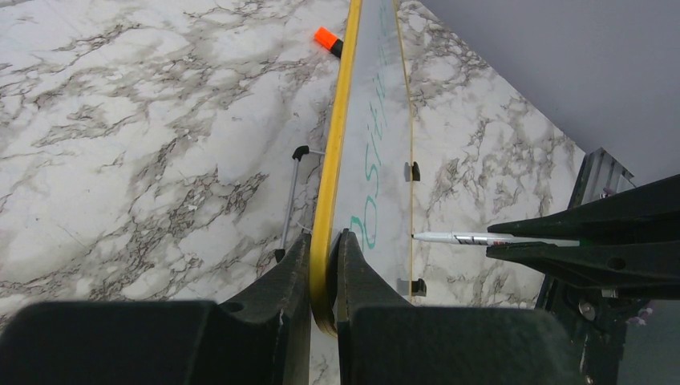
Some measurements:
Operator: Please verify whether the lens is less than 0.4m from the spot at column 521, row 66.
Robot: no
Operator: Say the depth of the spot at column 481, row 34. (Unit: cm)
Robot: 72.4cm or so.
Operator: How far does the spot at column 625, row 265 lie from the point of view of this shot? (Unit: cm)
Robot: The depth is 20.8cm.
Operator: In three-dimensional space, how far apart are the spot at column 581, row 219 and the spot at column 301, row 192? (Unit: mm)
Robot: My estimate is 278mm.
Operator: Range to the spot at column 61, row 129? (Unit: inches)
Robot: Roughly 13.3in from the viewpoint.
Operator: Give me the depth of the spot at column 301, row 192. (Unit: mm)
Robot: About 411mm from the camera.
